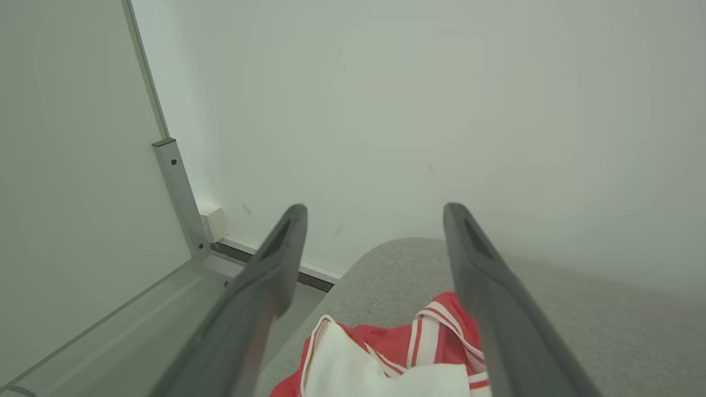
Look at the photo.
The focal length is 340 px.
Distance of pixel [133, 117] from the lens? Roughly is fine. 0.70 meters.
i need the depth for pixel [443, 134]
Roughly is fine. 0.53 meters.
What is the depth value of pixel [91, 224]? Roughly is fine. 0.67 meters.
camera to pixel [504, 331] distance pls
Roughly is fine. 0.07 meters.
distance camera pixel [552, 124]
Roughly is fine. 0.45 meters.
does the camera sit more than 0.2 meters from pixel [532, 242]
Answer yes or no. Yes.
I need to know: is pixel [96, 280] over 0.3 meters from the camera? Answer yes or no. Yes.
